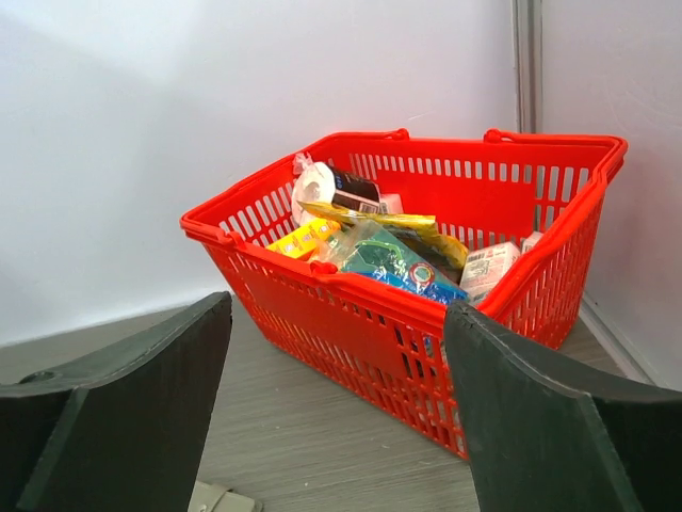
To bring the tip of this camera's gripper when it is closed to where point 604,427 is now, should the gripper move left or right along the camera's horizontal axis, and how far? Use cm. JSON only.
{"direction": "right", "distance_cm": 4.0}

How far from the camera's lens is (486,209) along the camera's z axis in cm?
56.0

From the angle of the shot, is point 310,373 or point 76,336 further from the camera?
point 76,336

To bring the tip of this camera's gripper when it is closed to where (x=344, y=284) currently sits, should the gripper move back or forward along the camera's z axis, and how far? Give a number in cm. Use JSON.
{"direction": "forward", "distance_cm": 18.4}

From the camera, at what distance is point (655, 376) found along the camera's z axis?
456 mm

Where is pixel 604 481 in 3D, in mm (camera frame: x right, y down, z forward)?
(39, 34, 62)

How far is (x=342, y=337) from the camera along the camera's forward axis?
1.390 feet

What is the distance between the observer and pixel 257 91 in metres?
0.672

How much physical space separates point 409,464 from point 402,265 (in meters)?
0.213

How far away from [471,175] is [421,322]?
1.056 ft

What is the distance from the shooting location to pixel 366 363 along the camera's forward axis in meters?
0.434

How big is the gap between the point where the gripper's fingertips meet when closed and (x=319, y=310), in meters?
0.272

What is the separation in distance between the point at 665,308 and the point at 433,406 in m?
0.267

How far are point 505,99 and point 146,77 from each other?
57.8 centimetres

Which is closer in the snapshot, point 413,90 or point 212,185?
point 413,90

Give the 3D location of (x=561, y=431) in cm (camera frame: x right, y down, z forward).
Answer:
(3.7, 3.0, 7.0)

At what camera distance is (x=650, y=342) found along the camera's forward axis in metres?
0.463

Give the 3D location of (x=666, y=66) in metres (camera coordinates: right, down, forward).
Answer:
(0.284, -0.165, 0.362)

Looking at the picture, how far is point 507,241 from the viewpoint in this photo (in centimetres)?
55.5

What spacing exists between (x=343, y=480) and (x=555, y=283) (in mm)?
293

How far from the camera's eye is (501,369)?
0.095m

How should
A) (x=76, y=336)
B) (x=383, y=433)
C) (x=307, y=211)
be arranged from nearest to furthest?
(x=383, y=433) → (x=307, y=211) → (x=76, y=336)

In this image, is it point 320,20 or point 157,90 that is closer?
point 320,20

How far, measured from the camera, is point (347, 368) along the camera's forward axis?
481 mm

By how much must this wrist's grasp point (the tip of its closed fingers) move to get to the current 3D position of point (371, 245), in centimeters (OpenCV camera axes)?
(3.1, -2.7, 26.2)

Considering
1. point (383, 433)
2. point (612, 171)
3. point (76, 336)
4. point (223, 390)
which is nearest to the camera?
point (612, 171)

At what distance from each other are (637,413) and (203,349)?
0.341 feet
